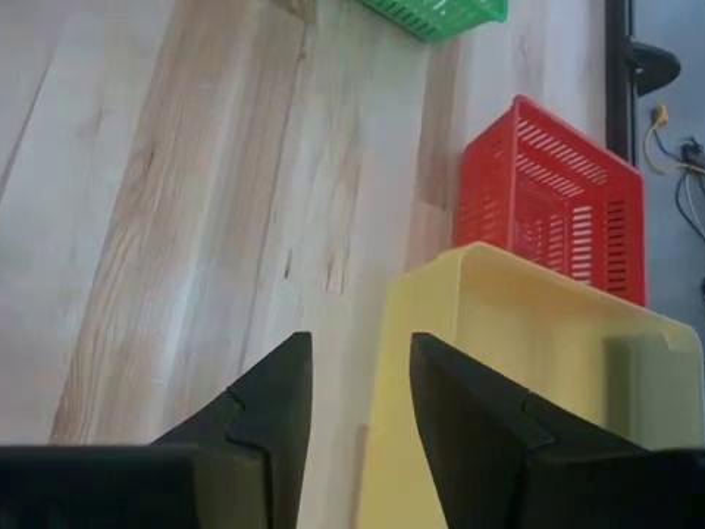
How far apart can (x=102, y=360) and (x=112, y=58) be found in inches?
5.80

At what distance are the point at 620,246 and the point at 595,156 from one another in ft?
0.24

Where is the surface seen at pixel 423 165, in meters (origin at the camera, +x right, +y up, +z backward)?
(0.048, 0.068, -0.335)

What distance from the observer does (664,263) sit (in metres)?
2.34

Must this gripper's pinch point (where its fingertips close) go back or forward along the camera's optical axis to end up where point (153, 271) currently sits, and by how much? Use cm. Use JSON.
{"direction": "forward", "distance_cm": 11.3}

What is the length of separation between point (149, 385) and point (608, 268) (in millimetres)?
341

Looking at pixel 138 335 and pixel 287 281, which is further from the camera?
pixel 287 281

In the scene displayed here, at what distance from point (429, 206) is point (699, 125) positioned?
315.3 centimetres

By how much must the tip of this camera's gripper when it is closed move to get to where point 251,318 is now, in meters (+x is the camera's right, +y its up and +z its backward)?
(-0.056, -0.009, -0.138)

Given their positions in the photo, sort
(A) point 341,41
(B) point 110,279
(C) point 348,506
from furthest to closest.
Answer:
1. (A) point 341,41
2. (C) point 348,506
3. (B) point 110,279

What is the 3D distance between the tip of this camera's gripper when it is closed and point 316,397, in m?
0.16

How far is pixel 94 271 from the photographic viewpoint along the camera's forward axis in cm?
20.8

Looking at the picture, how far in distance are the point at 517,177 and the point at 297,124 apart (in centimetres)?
18.7

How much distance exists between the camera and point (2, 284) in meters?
0.19

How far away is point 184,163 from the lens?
0.24m

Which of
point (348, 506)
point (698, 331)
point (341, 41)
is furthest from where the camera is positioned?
point (698, 331)

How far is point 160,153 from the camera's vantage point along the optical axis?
233 mm

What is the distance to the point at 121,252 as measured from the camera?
21.6 cm

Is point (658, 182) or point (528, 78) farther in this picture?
point (658, 182)

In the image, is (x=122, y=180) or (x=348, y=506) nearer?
(x=122, y=180)

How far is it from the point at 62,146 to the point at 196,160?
6.2cm

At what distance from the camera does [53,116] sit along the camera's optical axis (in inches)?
8.19

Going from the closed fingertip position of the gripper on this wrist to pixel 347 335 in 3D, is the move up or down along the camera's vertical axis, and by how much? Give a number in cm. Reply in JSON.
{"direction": "down", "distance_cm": 2.2}

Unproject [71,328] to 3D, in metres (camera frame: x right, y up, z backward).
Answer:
(-0.123, -0.028, -0.199)

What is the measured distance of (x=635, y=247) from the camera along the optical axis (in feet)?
1.22

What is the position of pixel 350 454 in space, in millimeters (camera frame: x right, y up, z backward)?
(-2, -107, -267)

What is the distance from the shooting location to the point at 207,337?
0.763 feet
